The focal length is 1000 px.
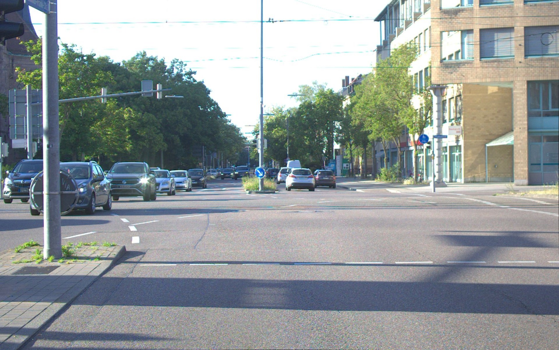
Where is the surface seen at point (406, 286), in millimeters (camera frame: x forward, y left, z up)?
(11461, -1484, -1309)

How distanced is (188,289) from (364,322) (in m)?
2.78

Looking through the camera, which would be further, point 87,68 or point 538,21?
point 87,68

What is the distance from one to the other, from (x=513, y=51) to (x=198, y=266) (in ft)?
181

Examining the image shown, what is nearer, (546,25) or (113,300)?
(113,300)

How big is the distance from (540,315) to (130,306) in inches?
158

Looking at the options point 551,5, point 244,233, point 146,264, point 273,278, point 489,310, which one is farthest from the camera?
point 551,5

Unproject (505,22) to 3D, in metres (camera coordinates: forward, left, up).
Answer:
(65.40, -14.93, 9.67)

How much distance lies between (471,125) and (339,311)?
2705 inches

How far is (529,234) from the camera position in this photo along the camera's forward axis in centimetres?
1840

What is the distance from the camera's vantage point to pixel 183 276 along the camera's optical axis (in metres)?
12.6

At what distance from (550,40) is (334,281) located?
2220 inches

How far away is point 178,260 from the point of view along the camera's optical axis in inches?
565

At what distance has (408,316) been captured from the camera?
948 centimetres

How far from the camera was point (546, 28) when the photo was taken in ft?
212

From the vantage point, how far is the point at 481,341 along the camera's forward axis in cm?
822

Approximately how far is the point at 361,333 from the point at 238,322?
1179 mm

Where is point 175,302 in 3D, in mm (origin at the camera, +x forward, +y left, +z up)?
(10306, 1054, -1345)

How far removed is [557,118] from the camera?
65165 mm

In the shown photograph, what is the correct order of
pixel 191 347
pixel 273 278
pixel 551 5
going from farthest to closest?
pixel 551 5 → pixel 273 278 → pixel 191 347

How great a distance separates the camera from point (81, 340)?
834 cm

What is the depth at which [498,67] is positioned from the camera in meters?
65.6

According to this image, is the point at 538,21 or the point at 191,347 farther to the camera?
the point at 538,21
